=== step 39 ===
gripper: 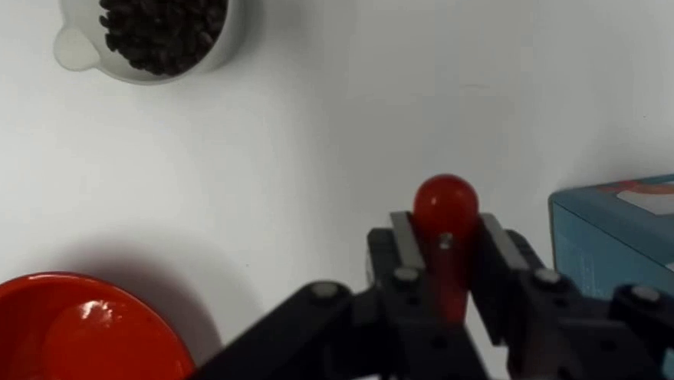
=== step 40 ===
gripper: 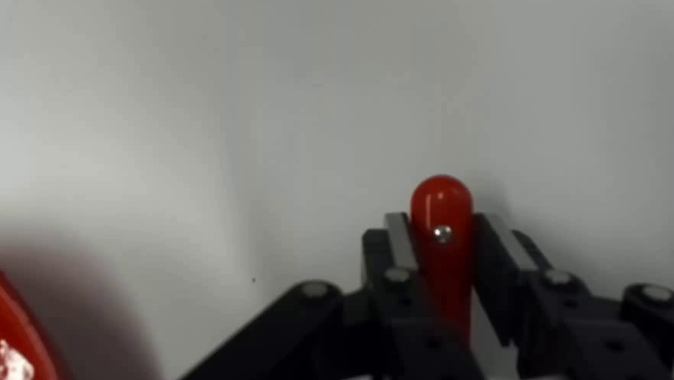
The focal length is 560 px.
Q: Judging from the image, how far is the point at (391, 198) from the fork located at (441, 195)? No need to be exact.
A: 30 millimeters
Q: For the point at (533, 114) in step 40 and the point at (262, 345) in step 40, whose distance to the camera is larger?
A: the point at (533, 114) in step 40
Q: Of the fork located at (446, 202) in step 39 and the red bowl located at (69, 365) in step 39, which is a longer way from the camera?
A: the red bowl
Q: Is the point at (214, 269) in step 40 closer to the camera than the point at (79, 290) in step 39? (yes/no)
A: yes
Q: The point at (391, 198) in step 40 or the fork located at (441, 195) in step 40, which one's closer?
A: the fork located at (441, 195) in step 40
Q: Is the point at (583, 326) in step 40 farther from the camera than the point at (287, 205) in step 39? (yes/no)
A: no
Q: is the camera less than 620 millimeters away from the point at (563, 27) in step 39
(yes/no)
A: yes
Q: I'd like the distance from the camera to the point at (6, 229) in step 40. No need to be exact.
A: 201 millimeters
